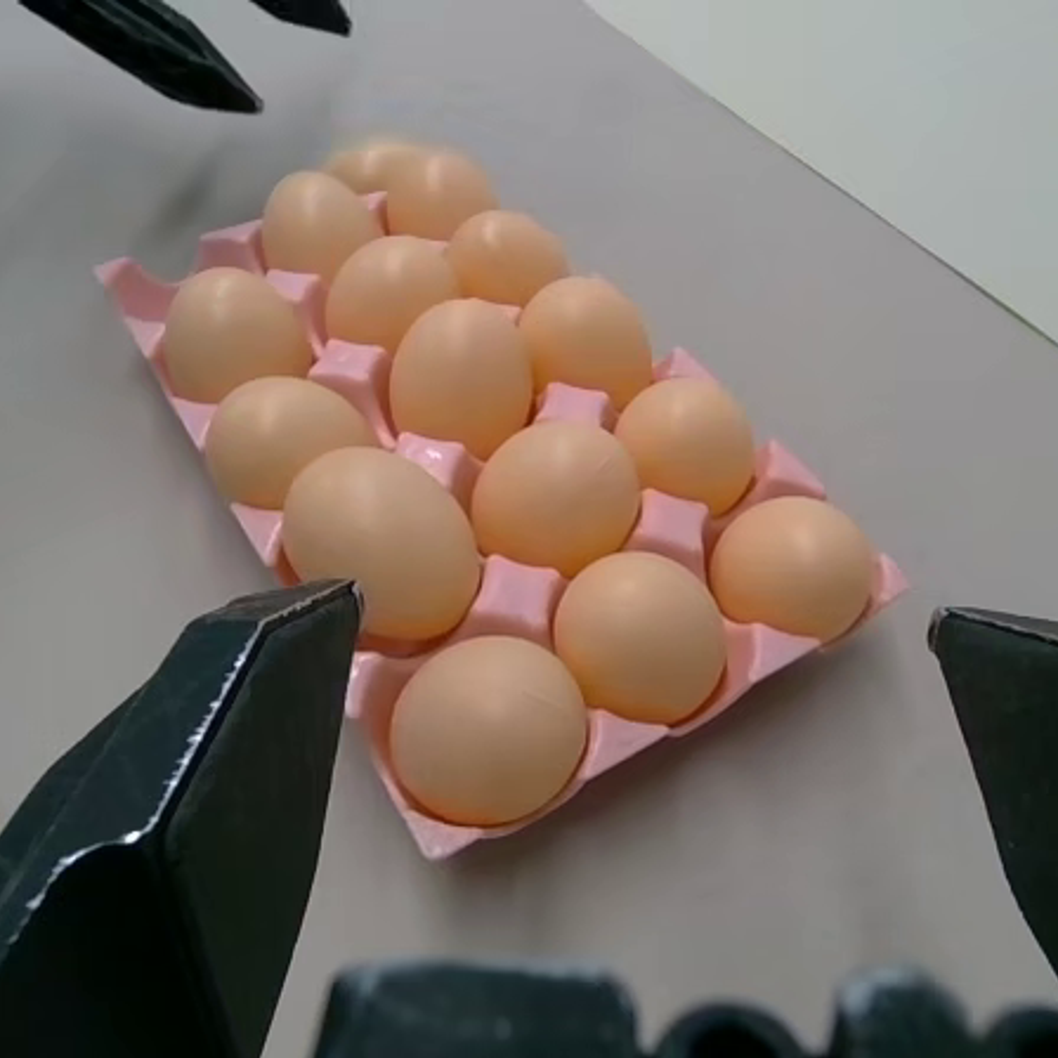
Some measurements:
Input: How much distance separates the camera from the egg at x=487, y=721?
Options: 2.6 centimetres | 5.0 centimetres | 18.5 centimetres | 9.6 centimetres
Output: 18.5 centimetres
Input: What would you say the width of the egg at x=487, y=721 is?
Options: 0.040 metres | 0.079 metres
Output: 0.040 metres
